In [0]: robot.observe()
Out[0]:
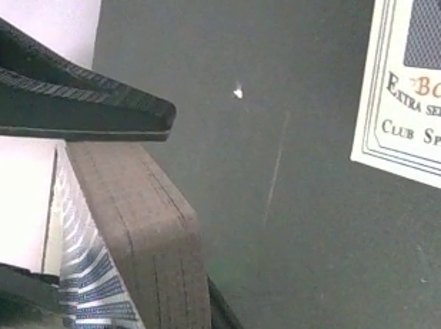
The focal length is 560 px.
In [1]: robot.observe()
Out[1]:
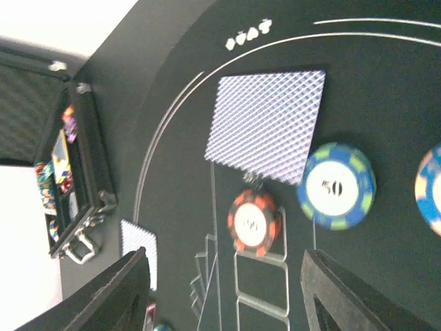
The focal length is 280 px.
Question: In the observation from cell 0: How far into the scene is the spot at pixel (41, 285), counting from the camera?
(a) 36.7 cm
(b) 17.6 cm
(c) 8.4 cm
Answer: b

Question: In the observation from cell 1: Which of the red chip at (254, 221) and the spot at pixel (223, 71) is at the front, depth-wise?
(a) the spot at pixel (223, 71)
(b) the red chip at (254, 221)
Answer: b

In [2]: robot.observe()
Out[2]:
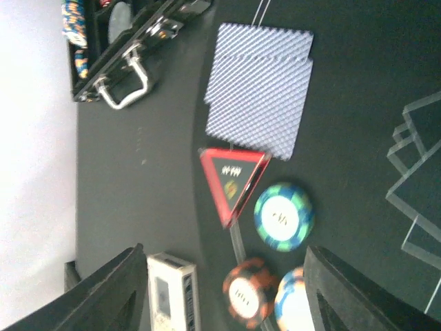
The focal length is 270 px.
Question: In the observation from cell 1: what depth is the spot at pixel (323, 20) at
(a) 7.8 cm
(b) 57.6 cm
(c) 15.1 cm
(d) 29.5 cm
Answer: c

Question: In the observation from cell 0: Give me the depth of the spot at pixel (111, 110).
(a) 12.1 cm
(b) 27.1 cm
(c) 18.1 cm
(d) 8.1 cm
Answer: a

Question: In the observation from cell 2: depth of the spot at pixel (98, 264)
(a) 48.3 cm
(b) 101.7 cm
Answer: a

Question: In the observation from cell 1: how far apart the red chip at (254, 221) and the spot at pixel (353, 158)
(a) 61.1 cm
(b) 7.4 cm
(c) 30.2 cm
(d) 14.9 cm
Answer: b

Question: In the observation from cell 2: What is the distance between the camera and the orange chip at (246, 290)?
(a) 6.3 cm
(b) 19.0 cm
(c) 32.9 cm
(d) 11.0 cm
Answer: b

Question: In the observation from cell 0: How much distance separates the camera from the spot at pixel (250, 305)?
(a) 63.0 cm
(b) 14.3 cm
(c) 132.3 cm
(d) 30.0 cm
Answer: d

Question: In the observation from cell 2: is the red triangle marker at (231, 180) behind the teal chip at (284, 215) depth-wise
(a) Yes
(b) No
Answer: a

